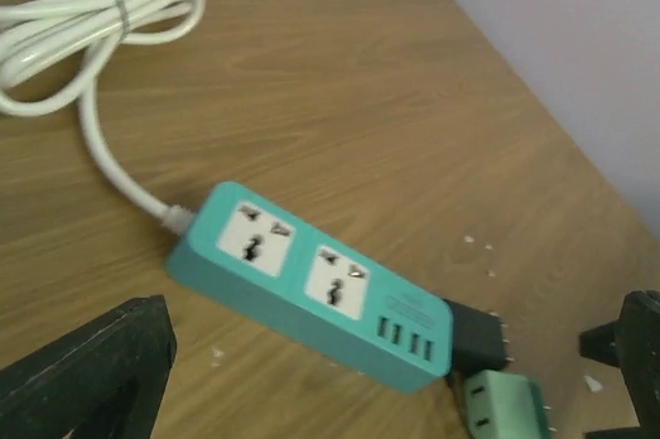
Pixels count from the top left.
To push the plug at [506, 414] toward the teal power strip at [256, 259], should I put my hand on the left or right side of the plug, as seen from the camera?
right

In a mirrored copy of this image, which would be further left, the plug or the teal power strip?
the plug

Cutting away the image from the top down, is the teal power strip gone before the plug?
yes

